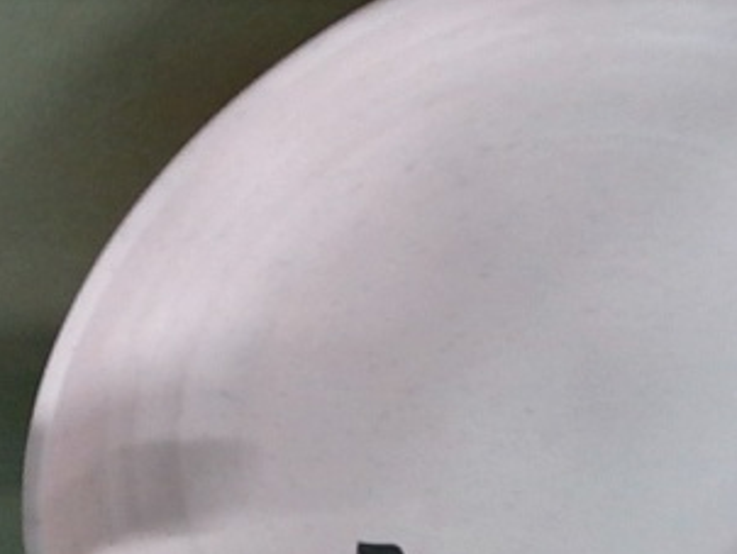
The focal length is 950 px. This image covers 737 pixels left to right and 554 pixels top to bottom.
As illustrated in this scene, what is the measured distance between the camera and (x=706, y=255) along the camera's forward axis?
0.603 feet

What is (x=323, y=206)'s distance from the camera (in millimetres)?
159

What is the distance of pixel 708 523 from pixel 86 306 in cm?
14.6

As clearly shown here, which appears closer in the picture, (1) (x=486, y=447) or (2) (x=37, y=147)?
(2) (x=37, y=147)

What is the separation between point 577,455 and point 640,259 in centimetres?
4.3

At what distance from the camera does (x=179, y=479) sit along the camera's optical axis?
0.570ft

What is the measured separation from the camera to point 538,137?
164mm

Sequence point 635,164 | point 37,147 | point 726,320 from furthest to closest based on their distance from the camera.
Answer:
point 726,320 → point 635,164 → point 37,147

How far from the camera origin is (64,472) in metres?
0.15

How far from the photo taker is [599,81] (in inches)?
6.34

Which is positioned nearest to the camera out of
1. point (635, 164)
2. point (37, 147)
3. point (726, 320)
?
point (37, 147)

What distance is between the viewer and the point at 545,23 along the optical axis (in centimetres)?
14.9

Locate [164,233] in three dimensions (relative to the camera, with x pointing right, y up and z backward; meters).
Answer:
(-0.032, 0.007, -0.145)

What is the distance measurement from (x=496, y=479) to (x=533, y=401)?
0.02m

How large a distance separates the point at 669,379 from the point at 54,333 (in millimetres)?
118

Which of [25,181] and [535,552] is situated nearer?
[25,181]

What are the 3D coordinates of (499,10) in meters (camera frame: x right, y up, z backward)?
(0.019, 0.039, -0.144)

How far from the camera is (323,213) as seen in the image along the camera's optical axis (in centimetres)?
16.0

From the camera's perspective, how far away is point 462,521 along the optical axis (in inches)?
7.88

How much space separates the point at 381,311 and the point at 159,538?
0.197 feet

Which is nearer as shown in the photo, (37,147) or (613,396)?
(37,147)

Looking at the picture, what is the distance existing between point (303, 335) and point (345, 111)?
0.04m

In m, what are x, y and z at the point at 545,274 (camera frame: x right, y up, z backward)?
(0.031, 0.001, -0.178)
